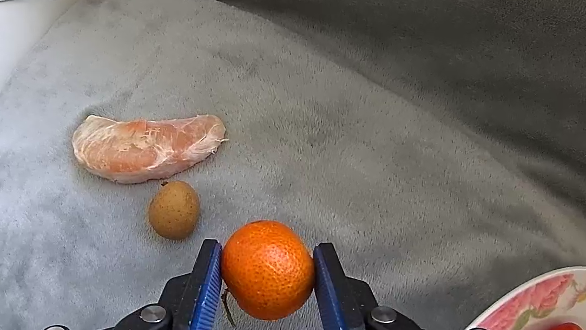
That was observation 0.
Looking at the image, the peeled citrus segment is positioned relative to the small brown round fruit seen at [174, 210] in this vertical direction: up.
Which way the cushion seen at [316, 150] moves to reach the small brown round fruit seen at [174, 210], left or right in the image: left.
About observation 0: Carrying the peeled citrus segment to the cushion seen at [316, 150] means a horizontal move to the right in the frame.
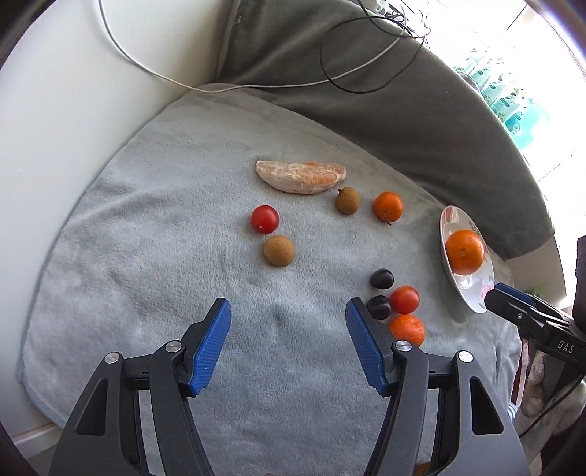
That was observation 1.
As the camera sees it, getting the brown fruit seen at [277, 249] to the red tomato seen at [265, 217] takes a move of 0.010 m left, 0.026 m up and 0.005 m forward.
